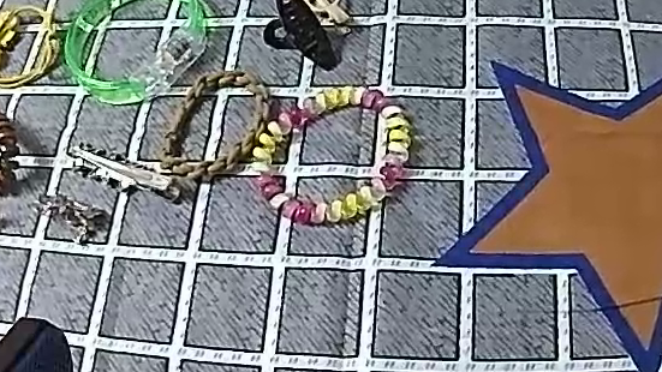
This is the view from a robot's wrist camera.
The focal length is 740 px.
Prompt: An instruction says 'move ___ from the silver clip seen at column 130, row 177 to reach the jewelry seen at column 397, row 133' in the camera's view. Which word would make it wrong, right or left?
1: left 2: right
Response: 1

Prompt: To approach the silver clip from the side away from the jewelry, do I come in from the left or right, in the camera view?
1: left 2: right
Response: 1

